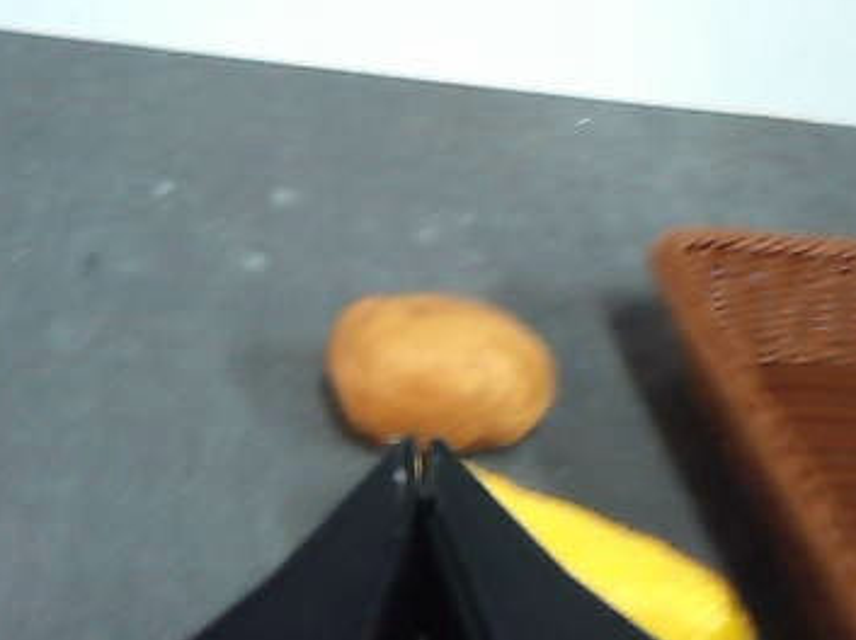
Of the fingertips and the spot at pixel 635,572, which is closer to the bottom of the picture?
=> the spot at pixel 635,572
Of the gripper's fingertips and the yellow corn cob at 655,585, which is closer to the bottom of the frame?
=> the yellow corn cob at 655,585
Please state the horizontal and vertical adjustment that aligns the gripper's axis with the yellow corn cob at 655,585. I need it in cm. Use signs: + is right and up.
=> +7.7, -15.4
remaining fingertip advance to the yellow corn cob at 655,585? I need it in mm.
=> 182
